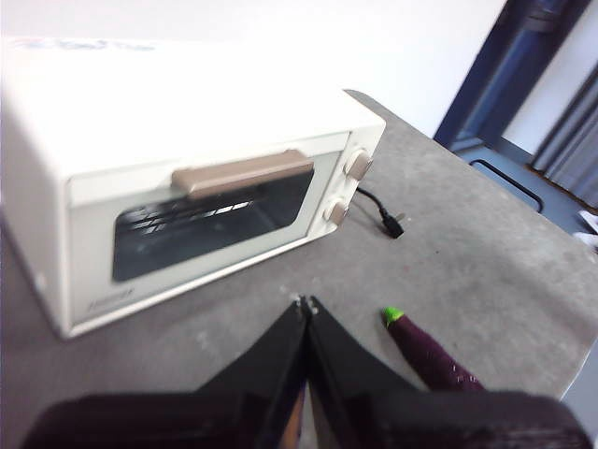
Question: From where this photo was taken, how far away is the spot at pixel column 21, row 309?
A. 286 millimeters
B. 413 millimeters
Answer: B

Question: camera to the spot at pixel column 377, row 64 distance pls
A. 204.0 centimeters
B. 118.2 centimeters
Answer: B

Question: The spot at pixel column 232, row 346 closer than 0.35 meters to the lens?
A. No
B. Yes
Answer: A

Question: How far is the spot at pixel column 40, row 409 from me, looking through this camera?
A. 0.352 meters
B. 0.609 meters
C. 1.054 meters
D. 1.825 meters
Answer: A

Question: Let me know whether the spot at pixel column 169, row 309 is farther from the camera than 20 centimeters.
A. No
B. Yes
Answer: B

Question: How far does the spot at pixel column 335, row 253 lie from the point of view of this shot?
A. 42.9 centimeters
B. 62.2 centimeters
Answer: B

